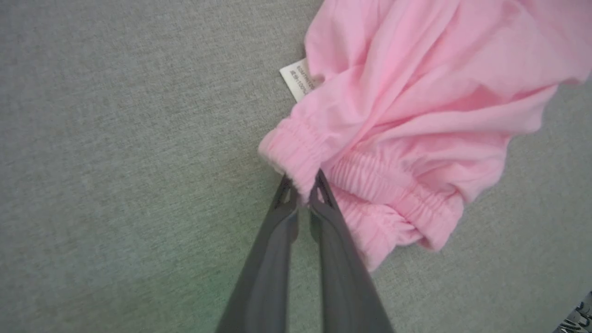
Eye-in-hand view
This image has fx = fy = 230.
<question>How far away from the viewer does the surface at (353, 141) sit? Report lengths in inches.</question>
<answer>The depth is 4.0 inches.</answer>
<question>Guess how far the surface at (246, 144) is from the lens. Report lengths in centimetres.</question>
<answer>The surface at (246, 144) sits about 11.7 centimetres away.</answer>
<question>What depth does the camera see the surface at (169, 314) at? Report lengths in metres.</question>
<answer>Roughly 0.101 metres.</answer>
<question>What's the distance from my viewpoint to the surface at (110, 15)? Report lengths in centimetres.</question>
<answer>Close to 11.8 centimetres.</answer>
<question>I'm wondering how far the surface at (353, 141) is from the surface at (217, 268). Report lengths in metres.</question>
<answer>About 0.088 metres.</answer>
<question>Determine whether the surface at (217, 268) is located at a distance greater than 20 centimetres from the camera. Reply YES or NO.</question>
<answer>NO</answer>
